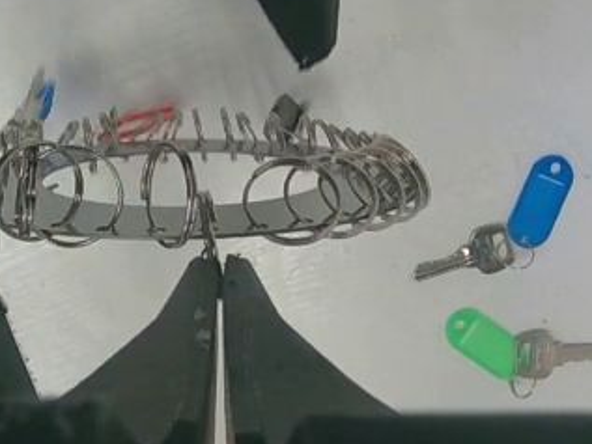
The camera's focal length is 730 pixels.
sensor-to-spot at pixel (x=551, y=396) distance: 15.8 inches
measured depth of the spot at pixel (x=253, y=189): 14.2 inches
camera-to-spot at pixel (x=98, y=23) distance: 13.2 inches
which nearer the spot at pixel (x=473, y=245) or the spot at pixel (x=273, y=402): the spot at pixel (x=273, y=402)
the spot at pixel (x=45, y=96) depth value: 13.3 inches
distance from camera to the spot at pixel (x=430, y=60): 14.1 inches
